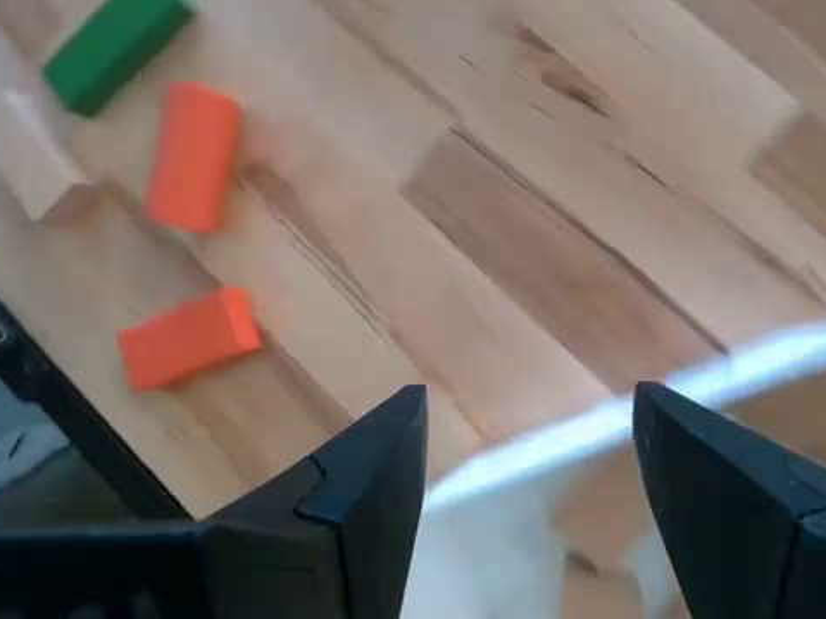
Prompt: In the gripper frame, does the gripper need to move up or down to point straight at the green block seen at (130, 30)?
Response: In the gripper's frame, pointing straight at the green block seen at (130, 30) requires the gripper to move up.

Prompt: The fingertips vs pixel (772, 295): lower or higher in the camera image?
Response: In the camera image, the fingertips appear lower than pixel (772, 295).

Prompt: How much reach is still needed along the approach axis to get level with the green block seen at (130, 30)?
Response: The green block seen at (130, 30) is 7 in ahead.

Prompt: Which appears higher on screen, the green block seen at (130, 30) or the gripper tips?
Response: In the 2D image, the green block seen at (130, 30) appears higher than the gripper tips.

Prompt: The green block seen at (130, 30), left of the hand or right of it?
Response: Left, judging by the image.

